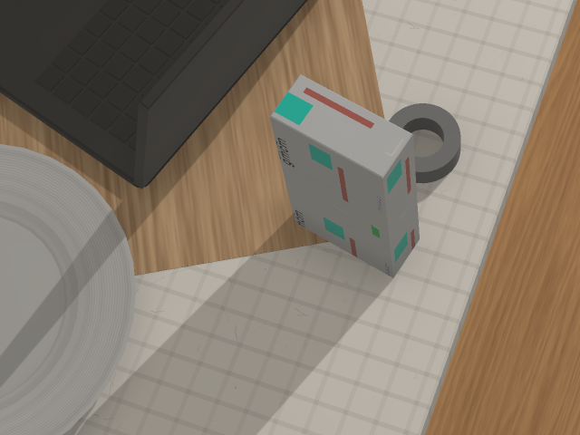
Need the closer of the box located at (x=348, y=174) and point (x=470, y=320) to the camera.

the box located at (x=348, y=174)

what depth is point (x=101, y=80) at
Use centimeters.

117.3 centimetres

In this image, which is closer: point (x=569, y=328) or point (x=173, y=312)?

point (x=173, y=312)

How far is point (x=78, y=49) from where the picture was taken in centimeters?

118.6 centimetres

